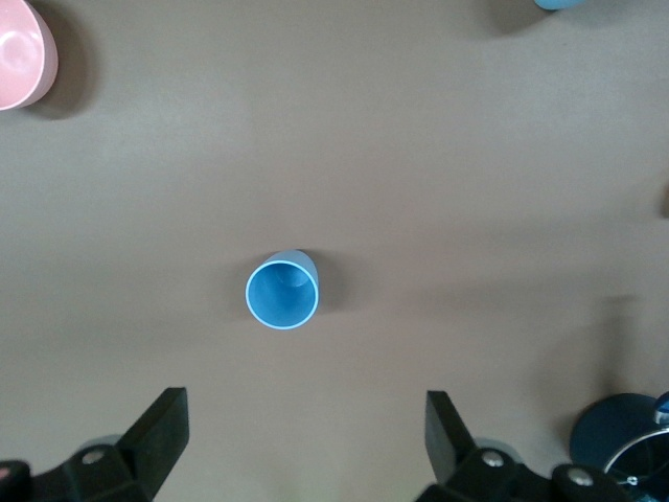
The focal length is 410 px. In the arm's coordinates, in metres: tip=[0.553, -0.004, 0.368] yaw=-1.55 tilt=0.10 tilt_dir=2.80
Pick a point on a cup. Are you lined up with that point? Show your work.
Cup: at (282, 288)
Spot straight below the gripper: (335, 240)
Error right in the picture ~ -0.068 m
Error up in the picture ~ -0.059 m
Picture right, in the arm's axes = (cos(yaw), sin(yaw)) = (cos(-1.55), sin(-1.55)) = (0.021, -1.000)
Picture up, in the arm's axes = (-sin(yaw), cos(yaw)) = (1.000, 0.021)
Move = error right * picture right + error up * picture up = -0.068 * (0.021, -1.000) + (-0.059) * (1.000, 0.021) = (-0.060, 0.067) m
Target = tip + move = (0.553, -0.004) + (-0.060, 0.067) = (0.493, 0.063) m
Distance to move = sqrt((-0.060)**2 + 0.067**2) = 0.090 m
Lined up (within 0.02 m)? 0.090 >= 0.02, so no
